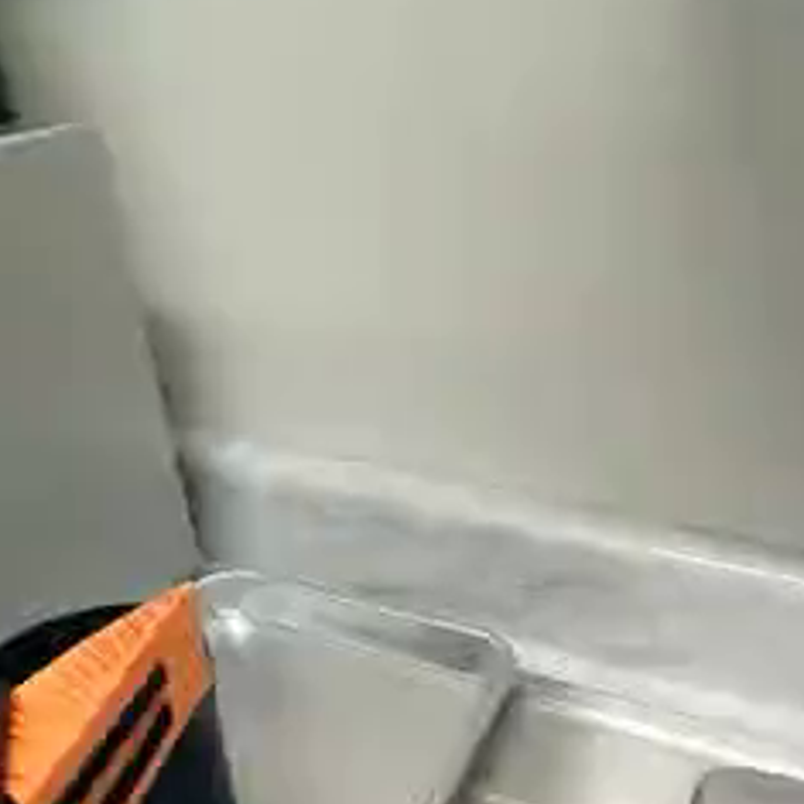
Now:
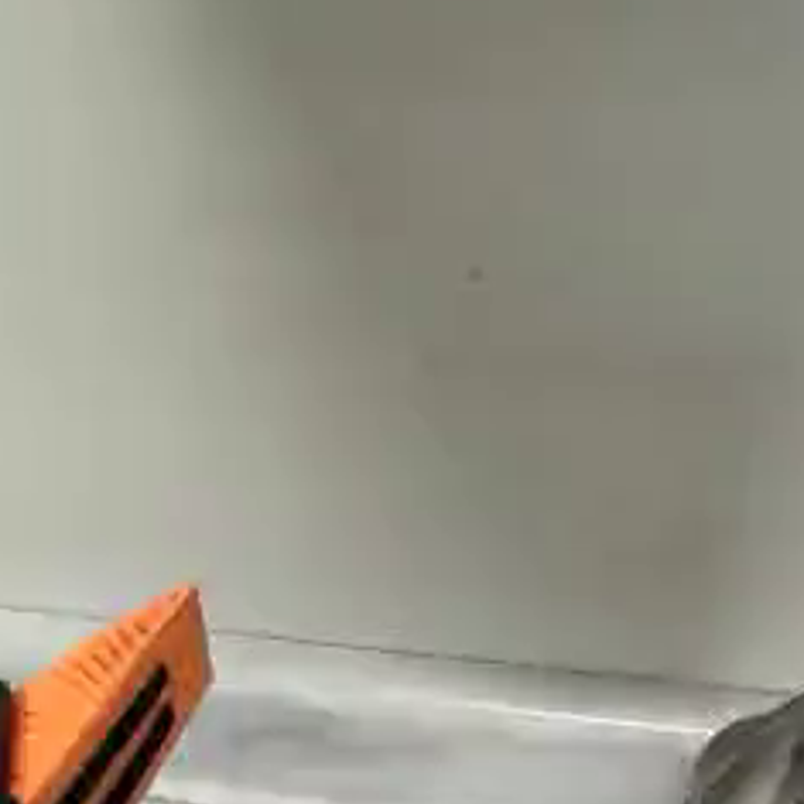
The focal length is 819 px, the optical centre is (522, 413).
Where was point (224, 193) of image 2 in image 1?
[677, 116]
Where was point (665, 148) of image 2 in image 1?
out of view
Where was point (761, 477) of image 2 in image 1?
out of view
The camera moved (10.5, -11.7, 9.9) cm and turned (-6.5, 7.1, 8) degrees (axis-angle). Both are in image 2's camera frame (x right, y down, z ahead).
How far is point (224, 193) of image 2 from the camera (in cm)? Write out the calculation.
Same point in image 1: (677, 116)
Lens distortion: small
Without the rotation = (677, 116) rotated by (6.5, -7.1, -8) degrees = (528, -2)
Shift in x = 528 - 224 = 304 px
Pixels from centre = 528 - 522 = 6 px
Depth = (focal length × move right - pixels from centre × move ahead) / shift = (819 × 10.5 - 6 × 9.9) / 304 = (8599.5 - 59.4) / 304 = 8540.1 / 304 = 28.1 cm
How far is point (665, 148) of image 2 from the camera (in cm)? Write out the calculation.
Same point in image 1: out of view, so can't triangulate
Depth ≈ 24.3 cm
